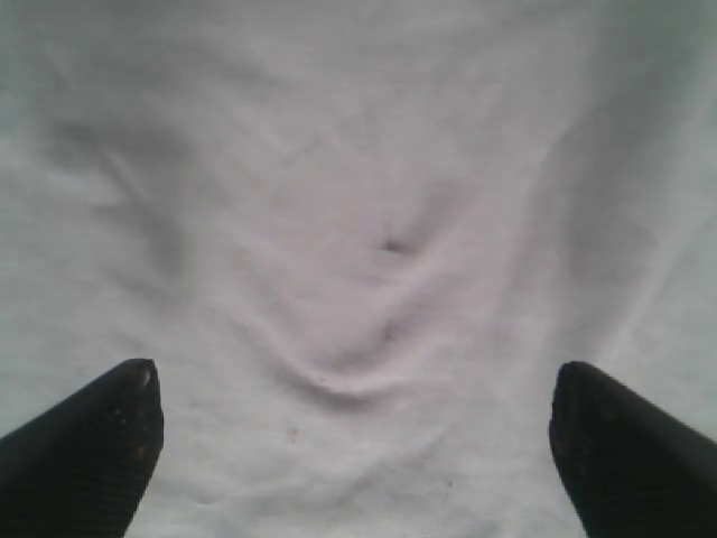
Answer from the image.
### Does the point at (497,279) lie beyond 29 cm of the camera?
No

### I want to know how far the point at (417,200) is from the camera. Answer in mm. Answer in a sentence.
The point at (417,200) appears at a camera distance of 130 mm.

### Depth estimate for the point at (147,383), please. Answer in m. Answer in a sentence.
Along the camera's viewing axis, the point at (147,383) is 0.111 m out.

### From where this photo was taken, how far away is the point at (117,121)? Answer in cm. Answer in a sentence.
The camera is separated from the point at (117,121) by 12.1 cm.

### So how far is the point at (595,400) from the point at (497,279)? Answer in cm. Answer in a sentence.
The segment joining the point at (595,400) and the point at (497,279) has a length of 4.1 cm.

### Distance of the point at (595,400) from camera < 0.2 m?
Yes

